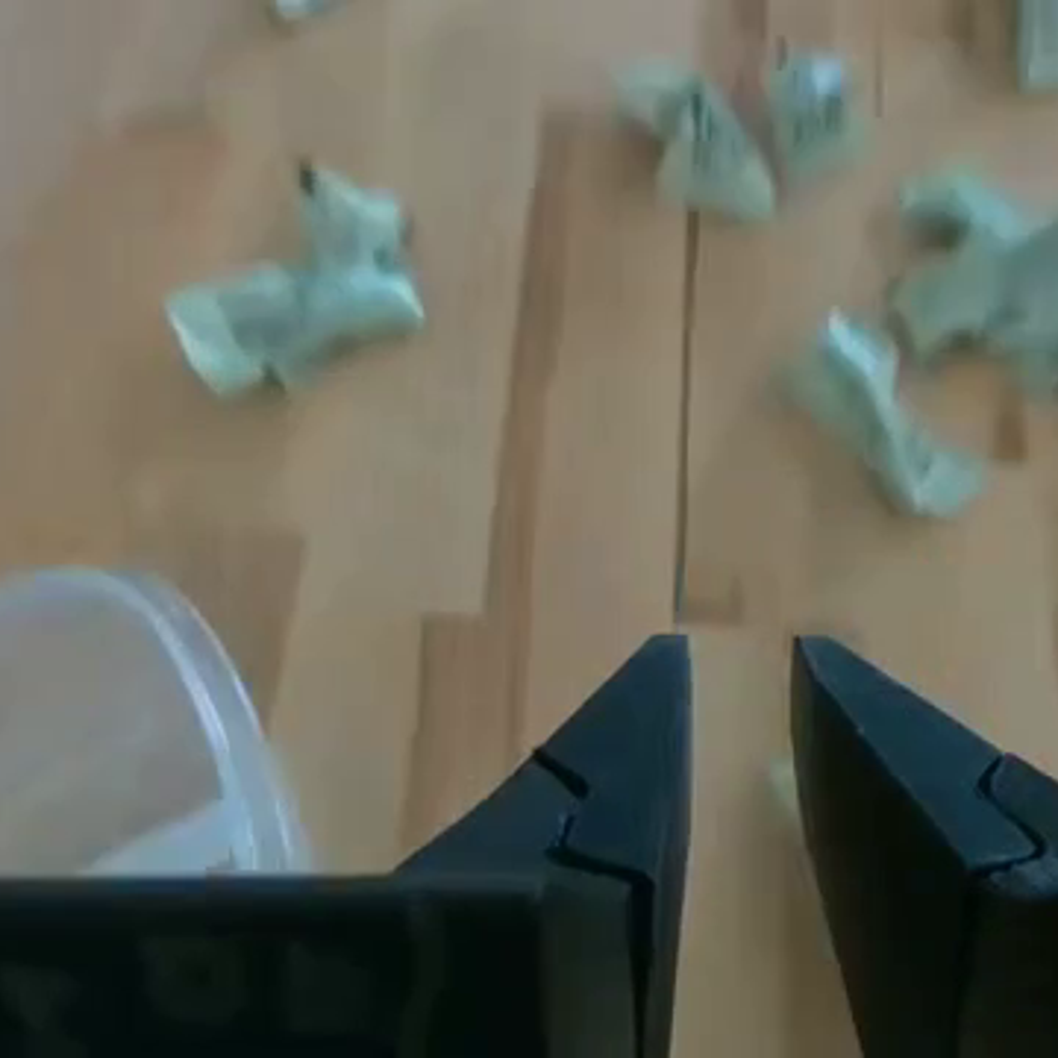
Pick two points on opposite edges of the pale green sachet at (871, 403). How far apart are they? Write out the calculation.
True size ≈ 5.3 cm
Edges: (815, 344), (965, 502)
Size in pixels = √((965 - 815)² + (502 - 344)²) = 218 px
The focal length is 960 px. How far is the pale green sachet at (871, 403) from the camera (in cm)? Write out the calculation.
Distance from the camera = focal length × true size / size in pixels = 960 × 5.3 / 218 = 23.3 cm
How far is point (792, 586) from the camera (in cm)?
22.2
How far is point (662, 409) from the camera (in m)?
0.240
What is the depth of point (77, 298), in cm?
25.0
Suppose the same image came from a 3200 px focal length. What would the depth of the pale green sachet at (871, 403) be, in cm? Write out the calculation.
Distance from the camera = focal length × true size / size in pixels = 3200 × 5.3 / 218 = 77.8 cm
